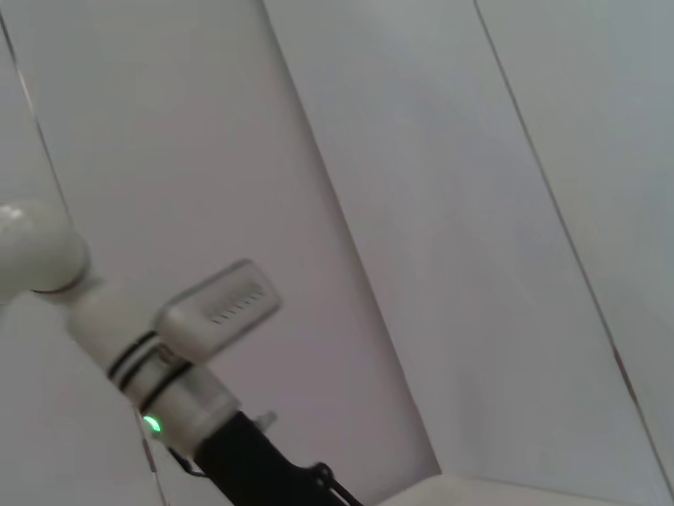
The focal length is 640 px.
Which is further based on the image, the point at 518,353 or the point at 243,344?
the point at 243,344

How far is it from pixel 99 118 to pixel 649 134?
639mm

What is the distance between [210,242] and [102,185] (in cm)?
15.2

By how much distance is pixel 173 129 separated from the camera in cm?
85.6

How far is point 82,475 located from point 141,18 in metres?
0.582

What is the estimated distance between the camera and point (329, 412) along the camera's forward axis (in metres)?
0.913

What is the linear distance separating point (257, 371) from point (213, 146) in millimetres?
316

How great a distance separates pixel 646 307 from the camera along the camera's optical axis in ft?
1.714

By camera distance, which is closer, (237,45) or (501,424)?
(501,424)

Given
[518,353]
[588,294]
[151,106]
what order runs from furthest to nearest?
[151,106]
[518,353]
[588,294]

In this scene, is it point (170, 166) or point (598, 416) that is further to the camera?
point (170, 166)

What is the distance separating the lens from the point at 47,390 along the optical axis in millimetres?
754

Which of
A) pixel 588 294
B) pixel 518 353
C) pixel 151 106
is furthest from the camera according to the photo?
pixel 151 106

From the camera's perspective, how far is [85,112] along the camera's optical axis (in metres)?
0.807

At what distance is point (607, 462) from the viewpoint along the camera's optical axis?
0.628 m

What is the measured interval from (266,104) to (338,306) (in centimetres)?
31.1

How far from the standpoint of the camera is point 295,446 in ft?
2.901

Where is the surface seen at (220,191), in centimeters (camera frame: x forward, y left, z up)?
(87.8, 17.0, 8.7)

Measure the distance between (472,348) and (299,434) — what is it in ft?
0.929

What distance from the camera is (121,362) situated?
0.461m

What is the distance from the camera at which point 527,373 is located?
0.692m

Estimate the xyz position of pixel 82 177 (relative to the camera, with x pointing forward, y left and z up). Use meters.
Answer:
(0.798, 0.324, 0.095)

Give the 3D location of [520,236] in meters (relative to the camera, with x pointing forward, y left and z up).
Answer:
(0.626, -0.173, 0.017)
